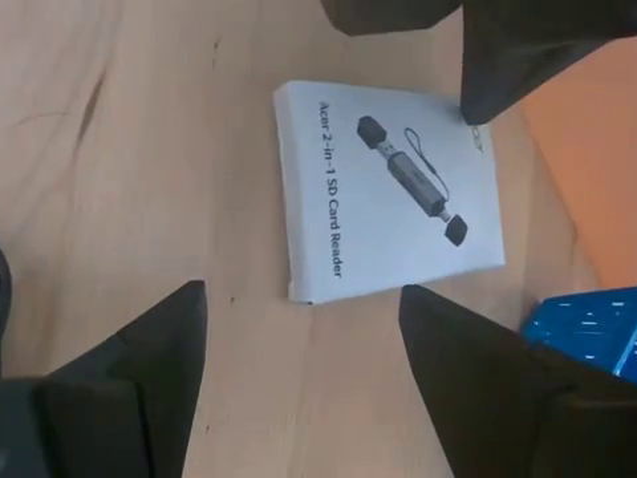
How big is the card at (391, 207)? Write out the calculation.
Actual span: about 8.2 cm
Opposite edges: (382, 87), (397, 287)
Span in pixels = sqrt((397 - 382)^2 + (287 - 87)^2) = 201 px
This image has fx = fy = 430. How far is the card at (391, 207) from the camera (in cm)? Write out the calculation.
Distance = focal length * actual span / span in pixels = 430 * 8.2 / 201 = 17.5 cm
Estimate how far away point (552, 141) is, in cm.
24.6
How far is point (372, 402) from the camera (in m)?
0.193
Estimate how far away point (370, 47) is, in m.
0.197
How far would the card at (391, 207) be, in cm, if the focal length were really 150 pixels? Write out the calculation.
Distance = focal length * actual span / span in pixels = 150 * 8.2 / 201 = 6.1 cm
